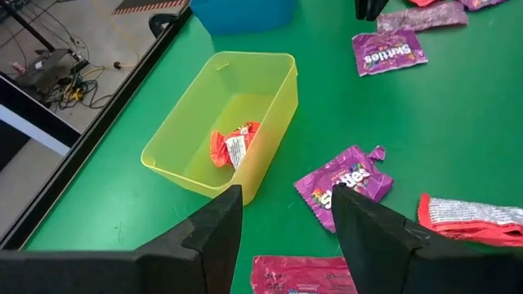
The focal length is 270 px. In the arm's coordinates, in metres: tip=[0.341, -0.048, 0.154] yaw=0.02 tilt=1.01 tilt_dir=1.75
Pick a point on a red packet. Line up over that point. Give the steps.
Red packet: at (487, 224)
Going straight down, the gripper lands at: (320, 273)
Error right in the image ~ 0.130 m
Error up in the image ~ 0.023 m
Image right, in the arm's axes = (cos(yaw), sin(yaw)) = (cos(0.02), sin(0.02)) = (1.000, 0.020)
Image up, in the arm's axes = (-sin(yaw), cos(yaw)) = (-0.020, 1.000)
Move = error right * image right + error up * image up = 0.130 * (1.000, 0.020) + 0.023 * (-0.020, 1.000) = (0.130, 0.026) m
Target = tip + move = (0.341, -0.048) + (0.130, 0.026) = (0.471, -0.022) m
Length of the move = sqrt(0.130**2 + 0.026**2) = 0.133 m
Lined up before the move (within 0.02 m)? 0.133 >= 0.02, so no
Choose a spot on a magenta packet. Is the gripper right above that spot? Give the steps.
Magenta packet: at (387, 51)
Going straight down, the gripper lands at: (320, 273)
Error right in the image ~ 0.124 m
Error up in the image ~ 0.268 m
Image right, in the arm's axes = (cos(yaw), sin(yaw)) = (cos(0.02), sin(0.02)) = (1.000, 0.020)
Image up, in the arm's axes = (-sin(yaw), cos(yaw)) = (-0.020, 1.000)
Move = error right * image right + error up * image up = 0.124 * (1.000, 0.020) + 0.268 * (-0.020, 1.000) = (0.119, 0.270) m
Target = tip + move = (0.341, -0.048) + (0.119, 0.270) = (0.460, 0.222) m
Length of the move = sqrt(0.119**2 + 0.270**2) = 0.295 m
Lined up (within 0.02 m)? 0.295 >= 0.02, so no
